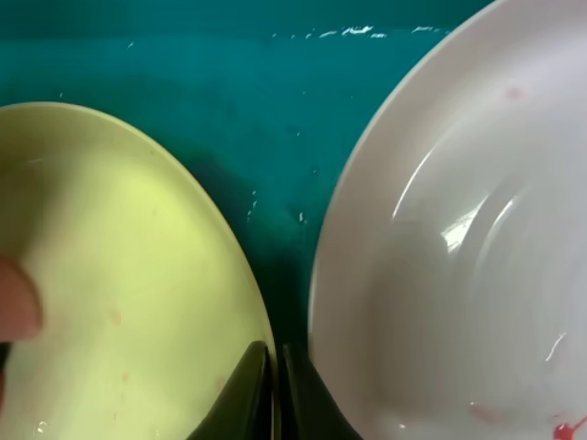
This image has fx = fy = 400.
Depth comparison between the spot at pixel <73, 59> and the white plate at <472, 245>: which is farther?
the spot at pixel <73, 59>
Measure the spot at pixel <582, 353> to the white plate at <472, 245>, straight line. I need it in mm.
37 mm
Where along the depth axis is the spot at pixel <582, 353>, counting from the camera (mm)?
104 mm
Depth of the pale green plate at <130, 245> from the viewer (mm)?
122 mm
